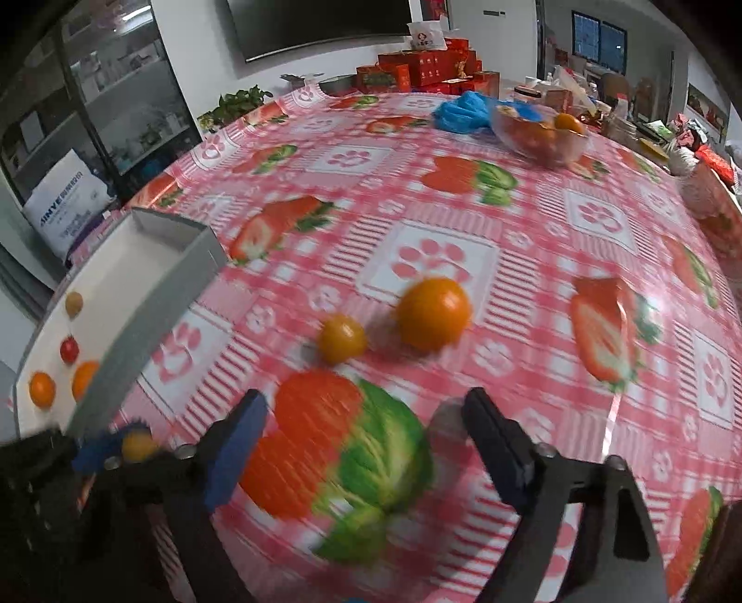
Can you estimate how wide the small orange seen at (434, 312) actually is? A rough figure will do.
0.03 m
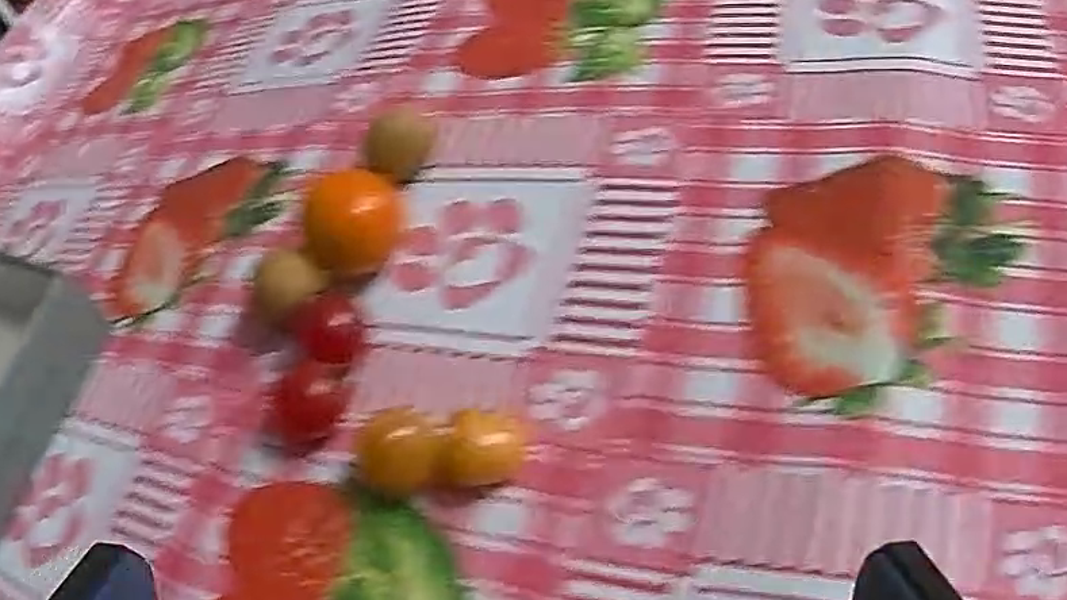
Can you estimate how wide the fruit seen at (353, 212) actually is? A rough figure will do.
0.03 m
